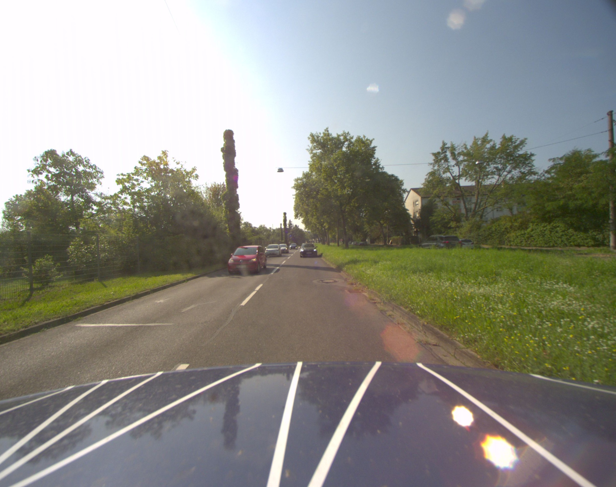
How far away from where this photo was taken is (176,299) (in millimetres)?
7275

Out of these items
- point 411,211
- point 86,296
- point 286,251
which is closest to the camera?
point 86,296

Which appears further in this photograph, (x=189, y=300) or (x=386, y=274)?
(x=386, y=274)

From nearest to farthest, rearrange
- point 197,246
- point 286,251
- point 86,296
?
point 86,296
point 197,246
point 286,251

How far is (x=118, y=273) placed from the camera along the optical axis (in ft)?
44.8

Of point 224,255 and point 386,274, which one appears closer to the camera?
point 386,274

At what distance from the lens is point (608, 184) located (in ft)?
60.0

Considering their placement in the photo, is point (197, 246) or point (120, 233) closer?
point (120, 233)

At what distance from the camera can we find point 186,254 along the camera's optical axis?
48.3 ft

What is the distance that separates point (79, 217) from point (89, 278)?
15.7 m

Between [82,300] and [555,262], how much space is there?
16.4 metres

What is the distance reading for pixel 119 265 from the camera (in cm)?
1290

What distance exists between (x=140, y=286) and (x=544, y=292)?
12.4 metres

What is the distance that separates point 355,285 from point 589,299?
545 centimetres

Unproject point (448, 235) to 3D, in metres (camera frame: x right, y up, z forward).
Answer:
(26.77, 1.45, 45.58)

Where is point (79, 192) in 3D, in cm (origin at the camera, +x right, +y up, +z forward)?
(-1983, 440, 1951)

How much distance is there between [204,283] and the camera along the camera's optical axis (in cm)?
1005

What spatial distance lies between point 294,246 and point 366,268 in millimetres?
47432

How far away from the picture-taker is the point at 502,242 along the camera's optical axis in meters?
31.1

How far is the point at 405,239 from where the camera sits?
60860mm

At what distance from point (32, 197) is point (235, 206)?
20.9m

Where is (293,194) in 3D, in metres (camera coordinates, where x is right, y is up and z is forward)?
(-1.82, 6.09, 28.85)

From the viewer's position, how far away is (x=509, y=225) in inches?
1182
